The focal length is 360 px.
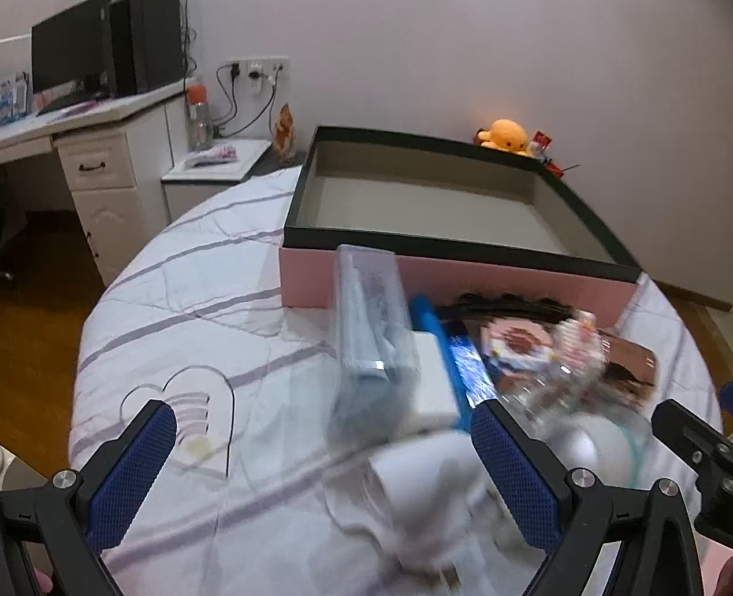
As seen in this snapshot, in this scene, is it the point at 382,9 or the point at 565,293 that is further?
the point at 382,9

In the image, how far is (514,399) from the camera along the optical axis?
0.180m

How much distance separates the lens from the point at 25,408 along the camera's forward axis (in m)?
0.720

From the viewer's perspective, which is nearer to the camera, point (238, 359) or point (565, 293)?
point (238, 359)

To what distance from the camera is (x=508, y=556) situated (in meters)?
0.125

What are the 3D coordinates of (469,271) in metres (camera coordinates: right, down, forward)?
(0.066, -0.016, 0.220)

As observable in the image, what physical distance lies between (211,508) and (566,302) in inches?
10.36

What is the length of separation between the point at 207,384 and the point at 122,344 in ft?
0.222

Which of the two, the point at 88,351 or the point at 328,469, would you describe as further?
the point at 88,351

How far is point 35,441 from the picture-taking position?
66.0 centimetres

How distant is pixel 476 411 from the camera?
10.9cm

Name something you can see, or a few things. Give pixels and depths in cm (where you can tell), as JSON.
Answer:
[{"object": "white charger", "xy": [421, 489], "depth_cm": 10.9}, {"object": "clear plastic case", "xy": [372, 324]}, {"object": "monitor", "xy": [69, 47], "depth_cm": 77.1}]

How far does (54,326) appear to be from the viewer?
98.5cm

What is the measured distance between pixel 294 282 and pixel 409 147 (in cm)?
25.8

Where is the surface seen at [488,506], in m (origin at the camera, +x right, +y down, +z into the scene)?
(0.063, 0.100, 0.145)

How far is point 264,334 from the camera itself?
21.0 centimetres

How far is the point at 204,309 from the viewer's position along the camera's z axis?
21.7cm

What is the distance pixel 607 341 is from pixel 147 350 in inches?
11.20
